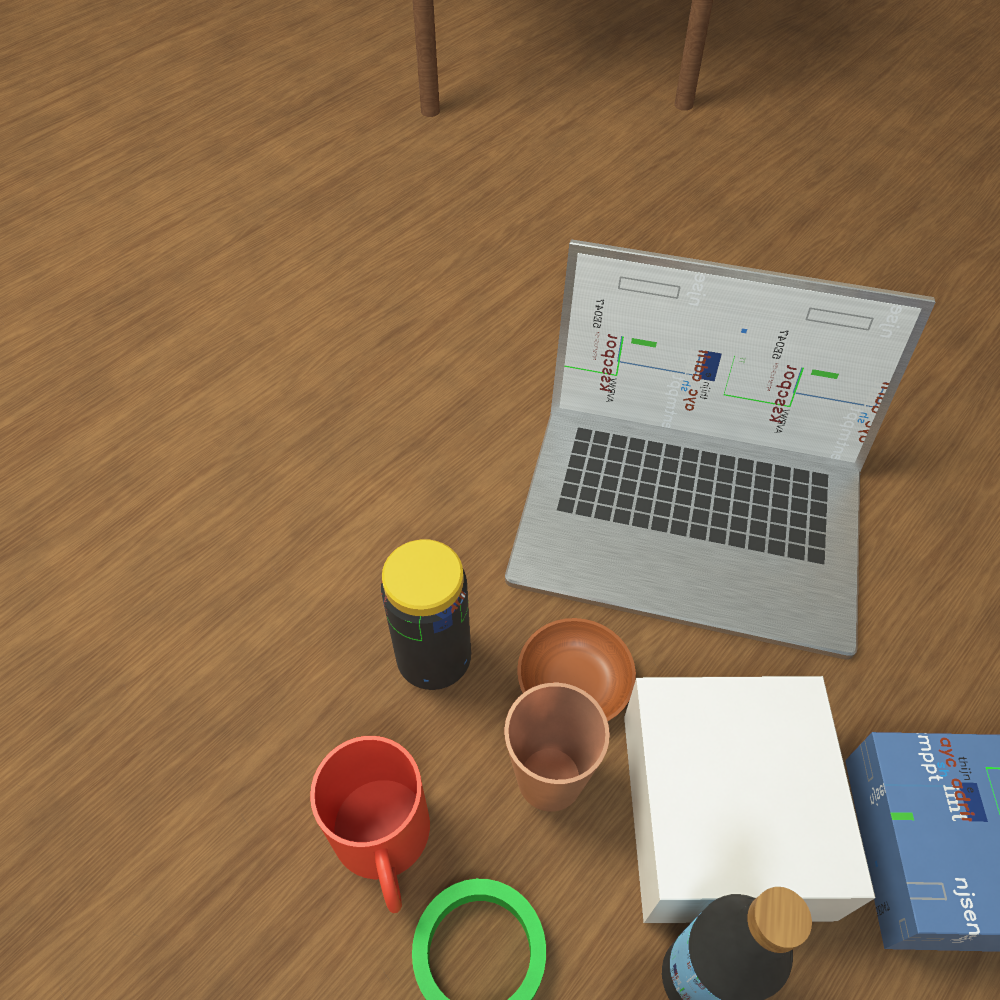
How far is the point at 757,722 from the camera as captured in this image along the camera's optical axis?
27.00 inches

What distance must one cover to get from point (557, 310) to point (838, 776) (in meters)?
0.628

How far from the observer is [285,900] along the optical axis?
0.691m

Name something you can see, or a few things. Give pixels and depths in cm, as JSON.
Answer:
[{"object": "bottle", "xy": [738, 947], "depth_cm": 50.9}, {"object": "cup", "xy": [555, 743], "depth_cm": 74.8}]

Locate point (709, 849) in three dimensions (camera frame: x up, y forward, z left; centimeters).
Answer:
(-24.9, 63.1, -14.9)

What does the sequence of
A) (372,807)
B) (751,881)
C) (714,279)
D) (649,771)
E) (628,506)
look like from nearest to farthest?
(751,881)
(649,771)
(372,807)
(714,279)
(628,506)

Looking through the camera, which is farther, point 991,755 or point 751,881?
point 991,755

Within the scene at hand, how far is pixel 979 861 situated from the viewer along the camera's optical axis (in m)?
0.644

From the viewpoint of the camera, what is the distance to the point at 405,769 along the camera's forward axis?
0.694m

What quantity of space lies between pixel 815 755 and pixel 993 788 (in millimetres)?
139

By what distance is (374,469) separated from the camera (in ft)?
3.068

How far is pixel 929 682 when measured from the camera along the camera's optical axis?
797 millimetres

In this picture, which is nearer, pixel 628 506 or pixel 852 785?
pixel 852 785

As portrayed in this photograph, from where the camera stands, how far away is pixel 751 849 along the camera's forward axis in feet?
2.071

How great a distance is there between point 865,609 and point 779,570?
8.7cm

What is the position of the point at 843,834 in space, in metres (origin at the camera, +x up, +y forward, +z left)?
(-0.240, 0.637, -0.247)

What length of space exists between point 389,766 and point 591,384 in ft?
1.440

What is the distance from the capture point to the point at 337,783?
2.288 feet
